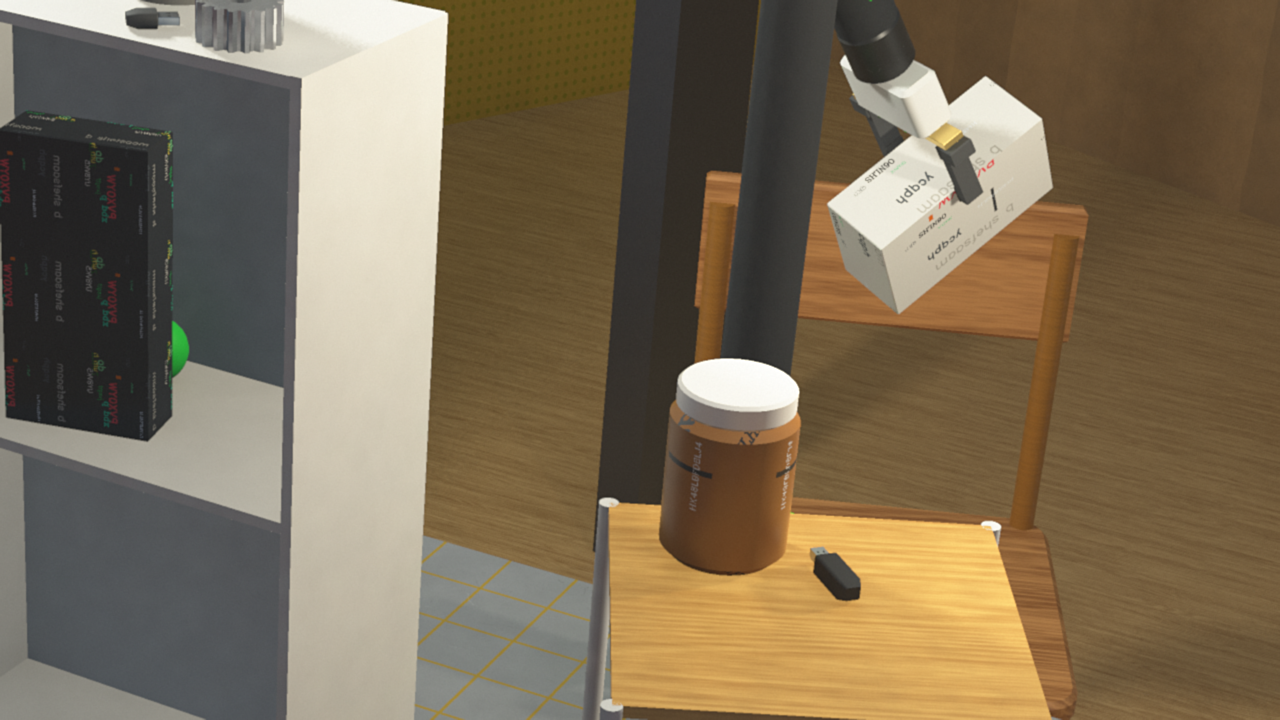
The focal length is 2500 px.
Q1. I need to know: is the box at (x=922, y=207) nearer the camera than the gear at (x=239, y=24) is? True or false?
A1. false

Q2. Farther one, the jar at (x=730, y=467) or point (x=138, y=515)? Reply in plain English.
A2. Between the jar at (x=730, y=467) and point (x=138, y=515), the greater distance from the camera belongs to point (x=138, y=515).

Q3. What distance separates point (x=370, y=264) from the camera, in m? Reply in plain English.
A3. Point (x=370, y=264) has a depth from the camera of 1.44 meters.

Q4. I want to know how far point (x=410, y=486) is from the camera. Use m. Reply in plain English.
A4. In this image, the depth of point (x=410, y=486) is roughly 1.56 meters.

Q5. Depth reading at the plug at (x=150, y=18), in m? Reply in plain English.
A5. The camera is separated from the plug at (x=150, y=18) by 1.38 meters.

